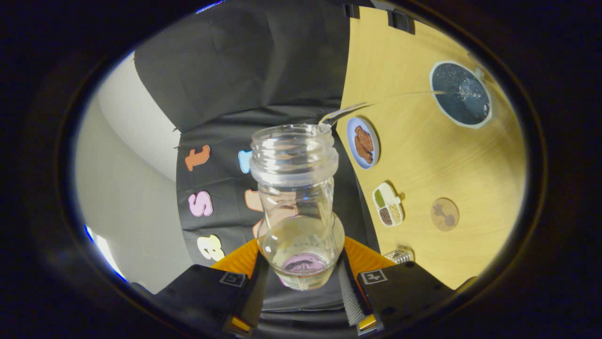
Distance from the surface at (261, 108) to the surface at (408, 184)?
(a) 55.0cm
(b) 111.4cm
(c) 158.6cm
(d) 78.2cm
(b)
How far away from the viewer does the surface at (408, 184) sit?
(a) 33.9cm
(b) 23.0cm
(a)
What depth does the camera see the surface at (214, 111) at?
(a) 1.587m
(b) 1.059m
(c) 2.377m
(b)
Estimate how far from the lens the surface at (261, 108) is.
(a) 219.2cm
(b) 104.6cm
(b)
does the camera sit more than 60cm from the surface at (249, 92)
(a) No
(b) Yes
(b)
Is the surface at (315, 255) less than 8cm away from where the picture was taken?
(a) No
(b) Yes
(a)
